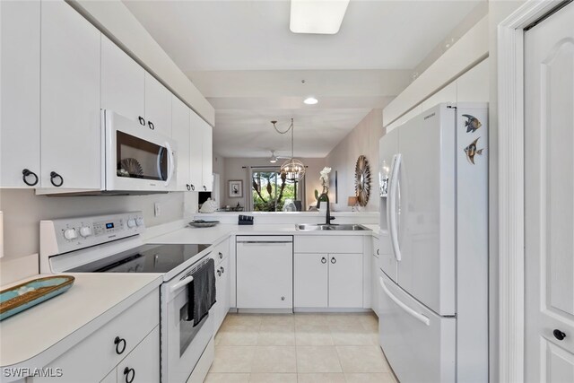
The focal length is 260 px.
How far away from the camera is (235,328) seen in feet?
7.98

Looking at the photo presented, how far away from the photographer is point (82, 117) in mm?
1057

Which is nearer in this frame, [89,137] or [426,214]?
[89,137]

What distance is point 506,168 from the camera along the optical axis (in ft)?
3.67

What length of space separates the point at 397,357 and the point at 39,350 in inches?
70.6

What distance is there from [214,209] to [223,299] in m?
1.25

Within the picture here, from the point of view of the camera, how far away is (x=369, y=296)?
2.68 metres

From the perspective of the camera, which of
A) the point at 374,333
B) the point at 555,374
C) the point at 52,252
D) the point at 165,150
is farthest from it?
the point at 374,333

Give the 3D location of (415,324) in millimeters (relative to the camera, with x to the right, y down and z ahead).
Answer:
(701, 723, 1436)

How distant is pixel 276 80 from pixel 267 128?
2.52 m

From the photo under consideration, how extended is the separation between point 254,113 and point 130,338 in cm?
369

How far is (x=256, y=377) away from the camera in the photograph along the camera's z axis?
1.80 metres

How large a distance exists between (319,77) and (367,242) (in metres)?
1.75

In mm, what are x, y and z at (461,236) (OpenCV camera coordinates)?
(813, 209, 1228)

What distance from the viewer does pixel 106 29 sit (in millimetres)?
1188

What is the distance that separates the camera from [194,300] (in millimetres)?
1463

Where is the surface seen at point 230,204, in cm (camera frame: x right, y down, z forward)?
(-196, 43, 909)

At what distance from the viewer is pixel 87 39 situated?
1.09 metres

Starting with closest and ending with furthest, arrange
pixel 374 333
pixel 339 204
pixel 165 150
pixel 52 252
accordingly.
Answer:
pixel 52 252 < pixel 165 150 < pixel 374 333 < pixel 339 204

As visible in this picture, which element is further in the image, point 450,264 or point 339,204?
point 339,204

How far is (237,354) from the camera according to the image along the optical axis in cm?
205

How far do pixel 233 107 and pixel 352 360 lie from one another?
107 inches

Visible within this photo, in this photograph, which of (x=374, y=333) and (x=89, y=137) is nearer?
(x=89, y=137)
